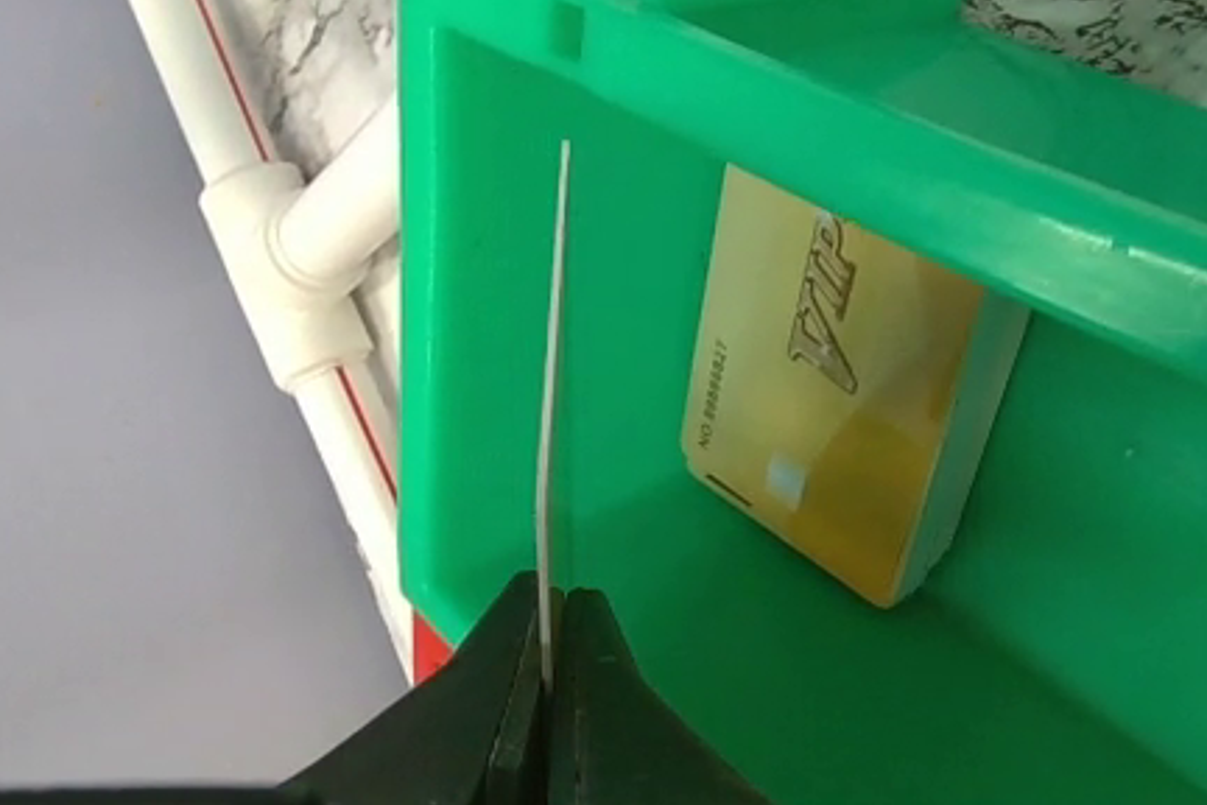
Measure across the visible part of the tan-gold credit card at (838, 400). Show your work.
Real span ≈ 5.7 cm
Opposite edges: (698, 335), (977, 465)
Apparent span = √((977 − 698)² + (465 − 335)²) = 308 px
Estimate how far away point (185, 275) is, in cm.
46.5
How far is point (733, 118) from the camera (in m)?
0.110
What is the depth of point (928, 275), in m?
0.167
